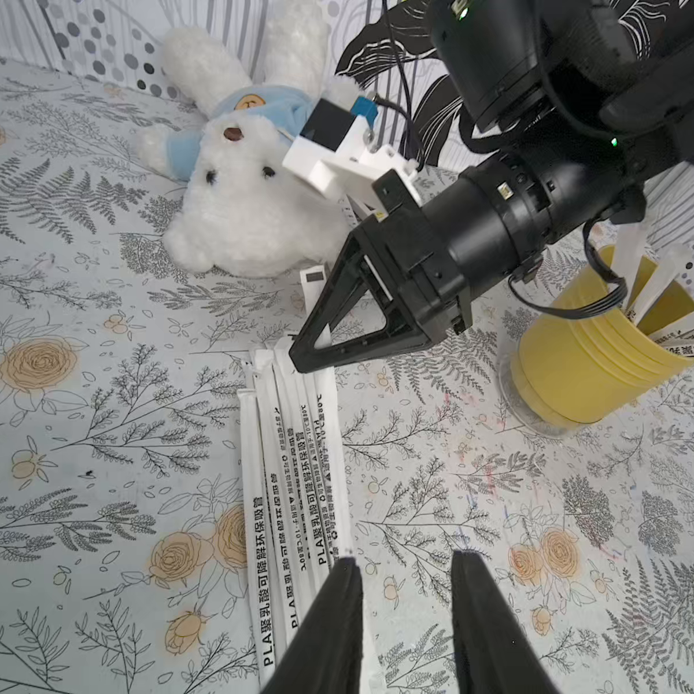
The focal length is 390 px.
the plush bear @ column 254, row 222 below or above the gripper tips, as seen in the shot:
above
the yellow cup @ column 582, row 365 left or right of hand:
right
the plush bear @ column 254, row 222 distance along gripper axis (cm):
26
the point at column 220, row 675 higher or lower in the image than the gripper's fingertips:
lower
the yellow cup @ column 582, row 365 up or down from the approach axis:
down
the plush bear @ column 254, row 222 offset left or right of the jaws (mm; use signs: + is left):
118
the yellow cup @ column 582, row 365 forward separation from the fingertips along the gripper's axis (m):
0.21
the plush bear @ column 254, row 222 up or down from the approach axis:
up
